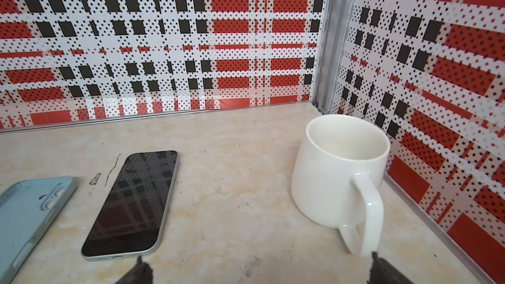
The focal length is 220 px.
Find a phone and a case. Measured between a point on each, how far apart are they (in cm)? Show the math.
Phone: at (126, 232), depth ≈ 22.3 cm
Case: at (14, 227), depth ≈ 23.2 cm
Offset in the image plane ≈ 12.3 cm
Depth offset = 23.2 − 22.3 = 0.9 cm
Total distance = √(offset in the image plane² + depth offset²) = √(12.3² + 0.9²) = 12.3 cm
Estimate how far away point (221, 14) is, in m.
0.408
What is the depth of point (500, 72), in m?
0.221
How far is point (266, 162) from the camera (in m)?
0.325
